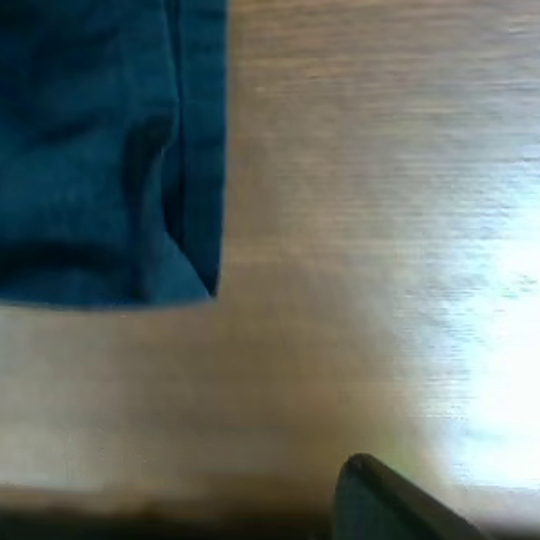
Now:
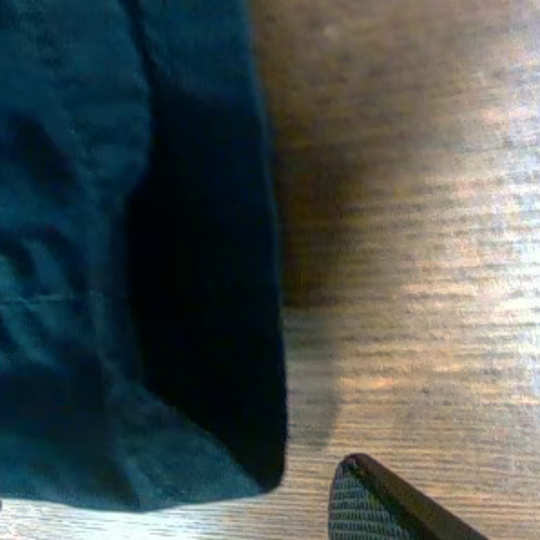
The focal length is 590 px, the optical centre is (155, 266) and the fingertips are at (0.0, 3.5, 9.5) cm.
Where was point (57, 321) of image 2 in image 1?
[106, 213]
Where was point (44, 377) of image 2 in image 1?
[95, 249]
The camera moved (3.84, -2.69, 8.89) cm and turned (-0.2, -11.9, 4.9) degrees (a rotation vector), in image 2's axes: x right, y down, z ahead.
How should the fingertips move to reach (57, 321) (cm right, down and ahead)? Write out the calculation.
Same point in image 1: (106, 213)
Lens distortion: small
Without the rotation = (106, 213) rotated by (0.2, 11.9, -4.9) degrees = (224, 210)
Parallax in x = 224 - 57 = 167 px
Pixels from centre = 224 - 155 = 69 px
Depth = (focal length · move right - pixels from centre · move ahead) / parallax = (590 · 3.84 - 69 · 8.89) / 167 = (2265.6 - 613.41) / 167 = 1652.19 / 167 = 9.9 cm
Right of the camera = (x - centre x) · depth / focal length = (57 - 155) · 9.9 / 590 = -1.6 cm
Down from the camera = (y - centre y) · depth / focal length = (321 - 266) · 9.9 / 590 = 0.9 cm
From the fingertips = (right, down, depth) - fingertips = (-1.6, 0.9, 9.9) - (0.0, 3.5, 9.5) = (-1.6, -2.6, 0.4) cm
Between the fingers? no
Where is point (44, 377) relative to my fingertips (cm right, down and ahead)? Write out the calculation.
Same point in image 1: (95, 249)
Lens distortion: small
Without the rotation = (95, 249) rotated by (0.2, 11.9, -4.9) degrees = (217, 247)
Parallax in x = 217 - 44 = 173 px
Pixels from centre = 217 - 155 = 62 px
Depth = (focal length · move right - pixels from centre · move ahead) / parallax = (590 · 3.84 - 62 · 8.89) / 173 = (2265.6 - 551.18) / 173 = 1714.42 / 173 = 9.9 cm
Right of the camera = (x - centre x) · depth / focal length = (44 - 155) · 9.9 / 590 = -1.9 cm
Down from the camera = (y - centre y) · depth / focal length = (377 - 266) · 9.9 / 590 = 1.9 cm
From the fingertips = (right, down, depth) - fingertips = (-1.9, 1.9, 9.9) - (0.0, 3.5, 9.5) = (-1.9, -1.6, 0.4) cm
Between the fingers? maybe
